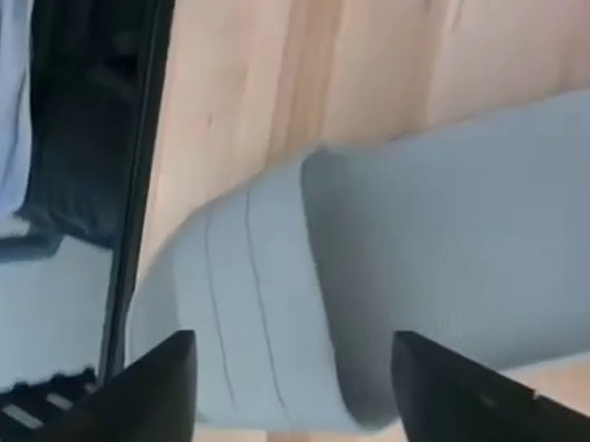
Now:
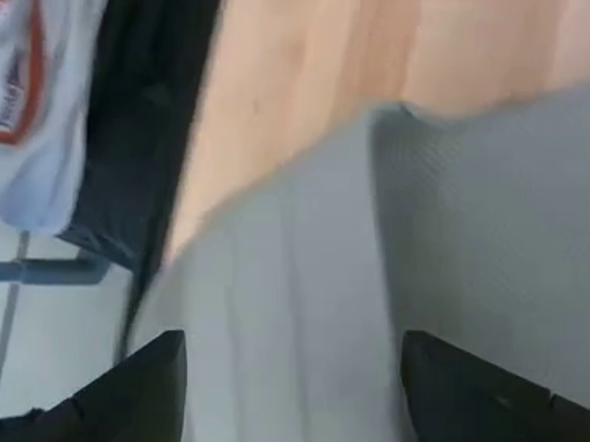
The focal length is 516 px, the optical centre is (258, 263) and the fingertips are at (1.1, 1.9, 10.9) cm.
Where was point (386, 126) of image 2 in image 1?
[313, 169]
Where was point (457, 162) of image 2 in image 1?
[367, 185]
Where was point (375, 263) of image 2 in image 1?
[311, 268]
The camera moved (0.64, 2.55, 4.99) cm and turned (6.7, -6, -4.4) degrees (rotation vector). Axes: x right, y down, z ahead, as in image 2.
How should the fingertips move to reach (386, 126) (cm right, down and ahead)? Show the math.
Match in image 1: (313, 169)
Lens distortion: small
Corrected for the turn = (313, 169) rotated by (-6.7, 6, 4.4) degrees = (372, 236)
Disparity in y = 236 - 126 = 110 px
Pixels from centre = 236 - 263 = -27 px
Depth = (focal length * move down - pixels from centre * move ahead) / disparity = (516 * 2.55 - (-27) * 4.99) / 110 = (1315.8 - (-134.73)) / 110 = 1450.53 / 110 = 13.2 cm
Right of the camera = (x - centre x) * depth / focal length = (386 - 258) * 13.2 / 516 = 3.3 cm
Down from the camera = (y - centre y) * depth / focal length = (126 - 263) * 13.2 / 516 = -3.5 cm
From the fingertips = (right, down, depth) - fingertips = (3.3, -3.5, 13.2) - (1.1, 1.9, 10.9) = (2.2, -5.4, 2.3) cm
If I closed now, would that point be between the fingertips? no
